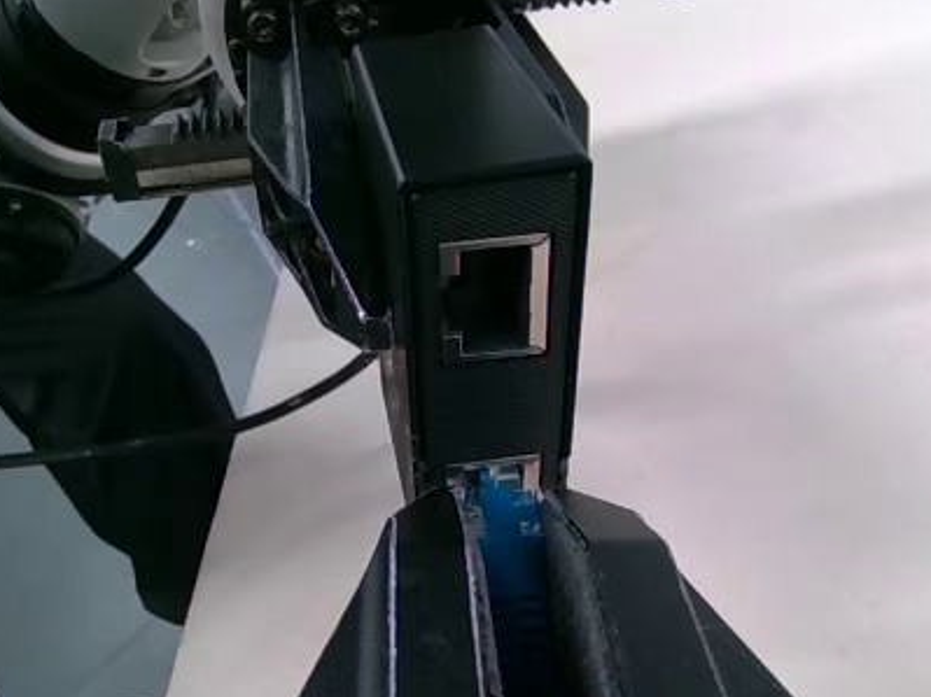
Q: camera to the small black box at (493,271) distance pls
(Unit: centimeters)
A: ~9.8 cm
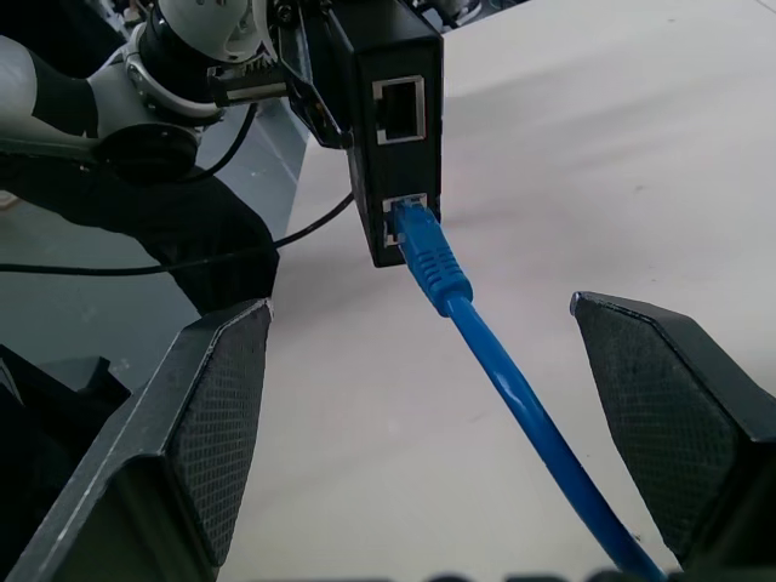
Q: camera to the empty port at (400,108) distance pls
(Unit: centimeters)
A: ~11.8 cm
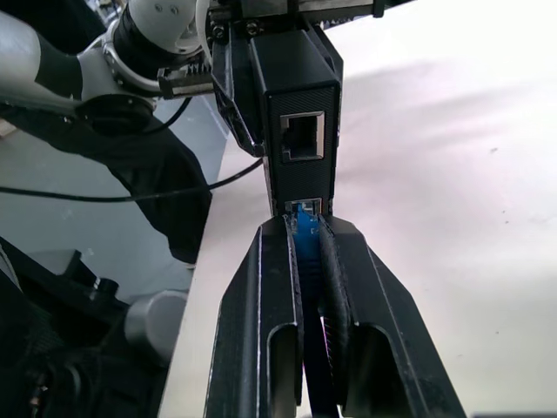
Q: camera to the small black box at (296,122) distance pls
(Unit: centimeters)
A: ~9.1 cm
